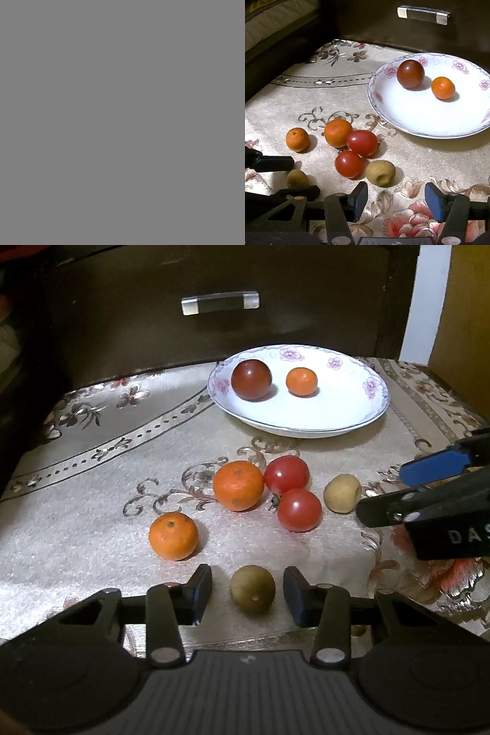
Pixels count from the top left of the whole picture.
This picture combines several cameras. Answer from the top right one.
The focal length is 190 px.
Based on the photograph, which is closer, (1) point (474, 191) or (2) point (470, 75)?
(1) point (474, 191)

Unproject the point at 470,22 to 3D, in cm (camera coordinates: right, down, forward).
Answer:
(15.2, -16.5, 23.2)

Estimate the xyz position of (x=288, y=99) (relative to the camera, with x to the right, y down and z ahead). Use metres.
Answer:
(-0.141, -0.042, 0.310)

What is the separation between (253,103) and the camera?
12.75 inches

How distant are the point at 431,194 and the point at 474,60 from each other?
267mm

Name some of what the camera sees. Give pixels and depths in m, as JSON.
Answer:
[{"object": "white floral plate", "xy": [421, 119], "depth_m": 0.226}, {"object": "dark red tomato", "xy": [410, 74], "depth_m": 0.248}, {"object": "metal handle", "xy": [423, 15], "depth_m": 0.261}, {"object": "small orange", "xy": [443, 88], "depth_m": 0.227}]

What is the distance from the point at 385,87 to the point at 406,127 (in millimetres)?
77

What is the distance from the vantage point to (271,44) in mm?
353

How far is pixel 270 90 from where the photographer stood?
0.341 meters

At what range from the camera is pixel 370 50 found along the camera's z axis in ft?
1.221

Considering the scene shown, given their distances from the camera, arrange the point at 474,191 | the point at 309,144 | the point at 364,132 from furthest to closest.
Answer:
the point at 309,144, the point at 364,132, the point at 474,191

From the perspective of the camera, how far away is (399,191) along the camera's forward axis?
0.175 m

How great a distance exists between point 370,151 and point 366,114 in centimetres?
7.2

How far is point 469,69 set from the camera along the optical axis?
253mm

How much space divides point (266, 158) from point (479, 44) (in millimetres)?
337

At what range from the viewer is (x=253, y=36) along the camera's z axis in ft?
1.011

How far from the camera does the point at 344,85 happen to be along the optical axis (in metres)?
0.312

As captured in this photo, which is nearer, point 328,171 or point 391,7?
point 328,171
